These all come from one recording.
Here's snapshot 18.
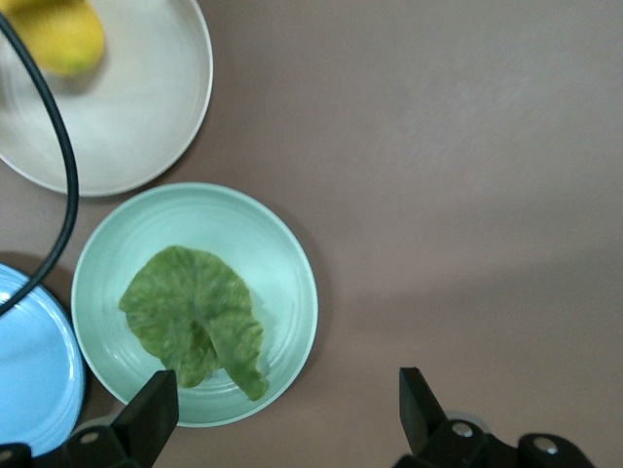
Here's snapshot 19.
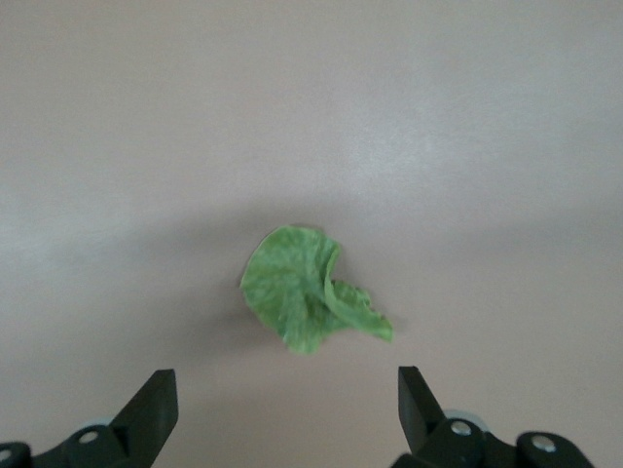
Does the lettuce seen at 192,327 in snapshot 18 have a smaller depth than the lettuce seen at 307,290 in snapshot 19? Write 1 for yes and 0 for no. 1
